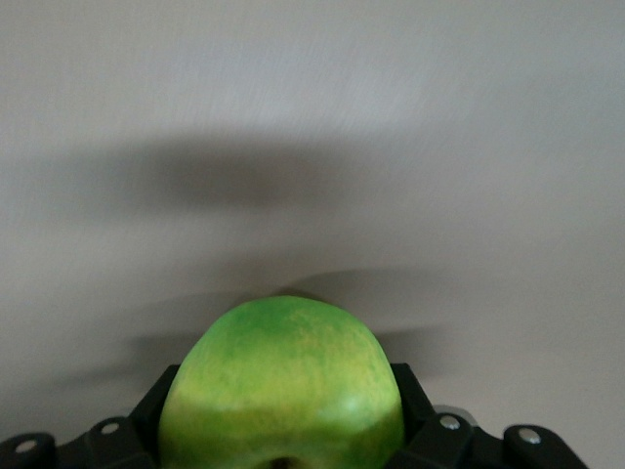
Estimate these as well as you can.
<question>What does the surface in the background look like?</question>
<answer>Plain, smooth and grey, with soft shadows</answer>
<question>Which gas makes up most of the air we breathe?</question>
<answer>Nitrogen</answer>
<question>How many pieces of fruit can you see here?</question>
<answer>Just one</answer>
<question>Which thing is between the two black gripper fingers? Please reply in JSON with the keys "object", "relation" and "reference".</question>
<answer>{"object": "green apple", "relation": "between", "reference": "black gripper fingers"}</answer>
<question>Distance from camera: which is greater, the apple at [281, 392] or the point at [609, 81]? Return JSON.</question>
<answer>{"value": "point at [609, 81]"}</answer>
